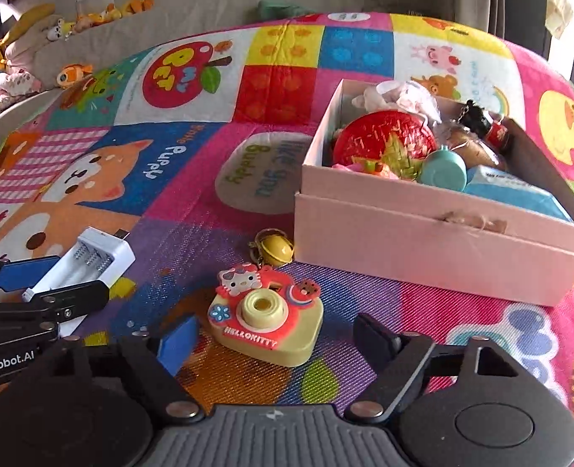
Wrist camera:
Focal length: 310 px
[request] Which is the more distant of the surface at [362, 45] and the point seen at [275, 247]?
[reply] surface at [362, 45]
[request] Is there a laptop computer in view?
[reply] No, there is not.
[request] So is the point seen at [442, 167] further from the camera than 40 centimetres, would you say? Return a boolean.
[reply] false
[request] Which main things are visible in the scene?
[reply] A pink box of assorted items, a small decorated object, a white object, a colorful patterned cloth and black gripper parts.
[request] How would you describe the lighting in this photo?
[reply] The scene is brightly and fairly evenly lit.
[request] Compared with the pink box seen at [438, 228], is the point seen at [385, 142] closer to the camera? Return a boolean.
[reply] false
